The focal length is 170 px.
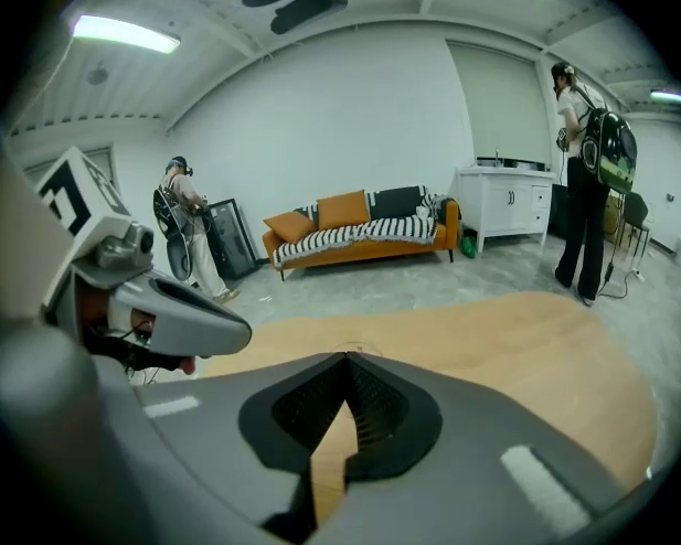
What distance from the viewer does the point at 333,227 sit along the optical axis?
1.632 m

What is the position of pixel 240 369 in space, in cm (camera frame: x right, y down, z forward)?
(-23.2, 22.2, 32.1)

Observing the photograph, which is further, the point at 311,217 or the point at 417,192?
the point at 311,217

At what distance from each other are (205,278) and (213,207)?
917mm

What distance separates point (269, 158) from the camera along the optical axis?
5.433 ft

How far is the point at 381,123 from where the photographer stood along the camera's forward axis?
1.300 metres

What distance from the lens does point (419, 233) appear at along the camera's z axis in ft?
3.770

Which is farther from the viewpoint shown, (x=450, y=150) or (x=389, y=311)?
(x=450, y=150)

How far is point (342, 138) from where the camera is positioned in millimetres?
1446

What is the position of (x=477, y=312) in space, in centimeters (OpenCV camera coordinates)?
(30.2, 9.0, 30.1)

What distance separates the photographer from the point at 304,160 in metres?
1.621

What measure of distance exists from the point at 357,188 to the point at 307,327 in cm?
167.0

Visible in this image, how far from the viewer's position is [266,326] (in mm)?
444

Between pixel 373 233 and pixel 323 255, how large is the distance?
0.447m

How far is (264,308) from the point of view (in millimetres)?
1338

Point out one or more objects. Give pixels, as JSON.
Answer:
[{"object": "backpack", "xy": [614, 149]}, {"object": "white cabinet", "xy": [504, 201]}]

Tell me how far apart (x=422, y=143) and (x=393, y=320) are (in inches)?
72.13

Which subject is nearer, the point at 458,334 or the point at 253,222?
the point at 458,334
